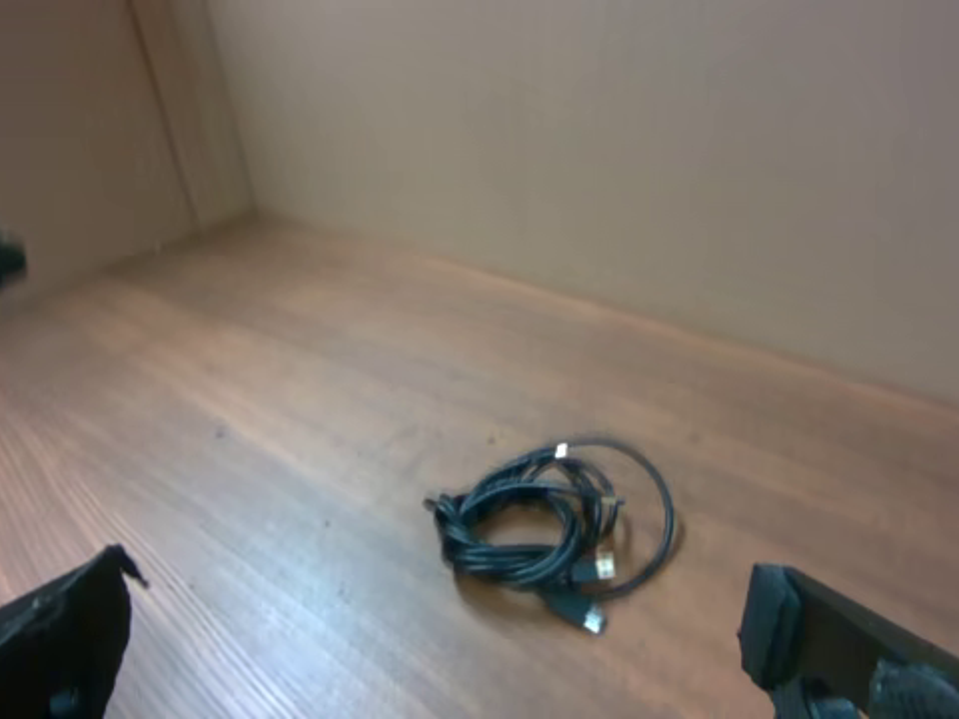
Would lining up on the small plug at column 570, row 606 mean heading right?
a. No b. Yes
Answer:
b
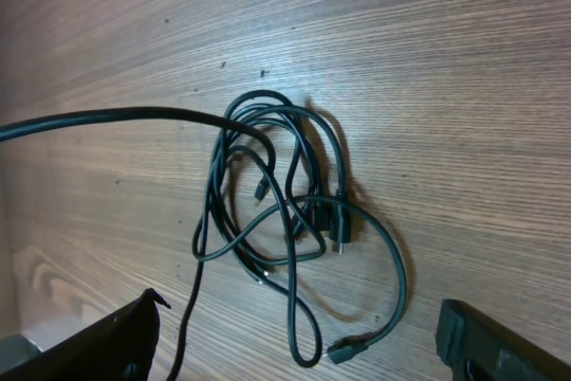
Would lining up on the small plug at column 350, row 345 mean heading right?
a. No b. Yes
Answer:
b
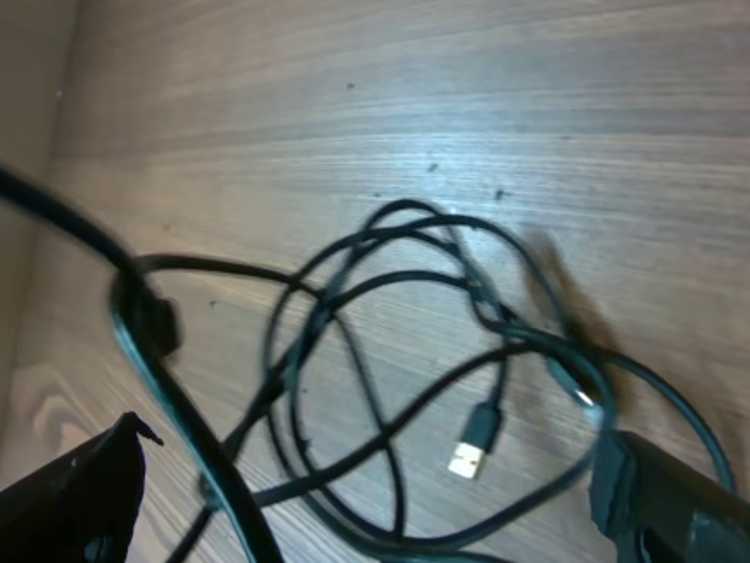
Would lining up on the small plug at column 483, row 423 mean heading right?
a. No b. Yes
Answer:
b
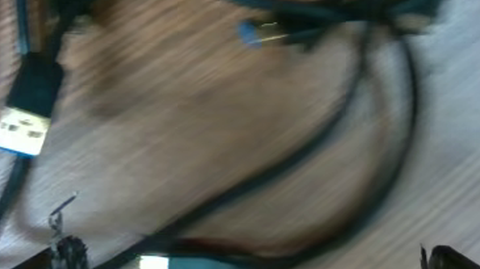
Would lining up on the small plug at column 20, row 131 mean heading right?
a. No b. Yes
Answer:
a
